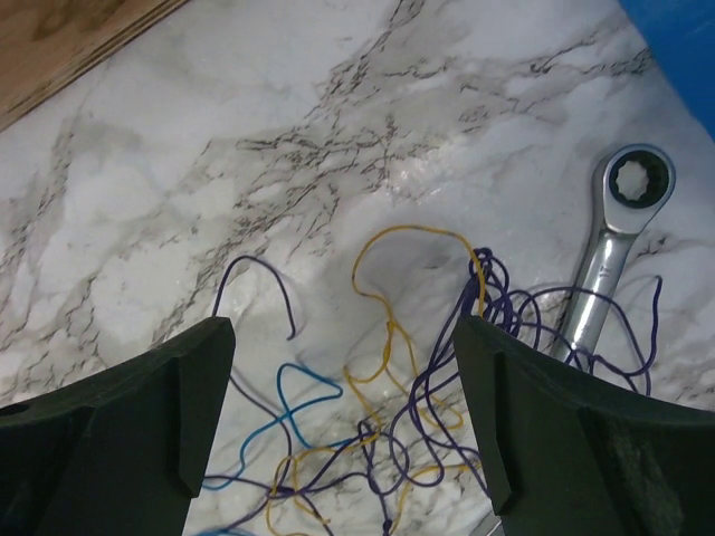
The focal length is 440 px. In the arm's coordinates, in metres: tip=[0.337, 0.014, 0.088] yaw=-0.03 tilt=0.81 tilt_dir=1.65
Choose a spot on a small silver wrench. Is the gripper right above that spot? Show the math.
Small silver wrench: pixel (621, 217)
Spot straight below the gripper: (364, 299)
Error right in the picture ≈ 0.119 m
Error up in the picture ≈ 0.040 m
Picture right, in the arm's axes = (cos(yaw), sin(yaw)) = (cos(-0.03), sin(-0.03)) = (1.000, -0.030)
Picture up, in the arm's axes = (-sin(yaw), cos(yaw)) = (0.030, 1.000)
Move = error right · picture right + error up · picture up = 0.119 · (1.000, -0.030) + 0.040 · (0.030, 1.000) = (0.120, 0.036) m
Goal = tip + move = (0.337, 0.014) + (0.120, 0.036) = (0.457, 0.050) m
Distance to move = √(0.120² + 0.036²) = 0.125 m
Lined up (within 0.02 m)? 0.125 ≥ 0.02, so no
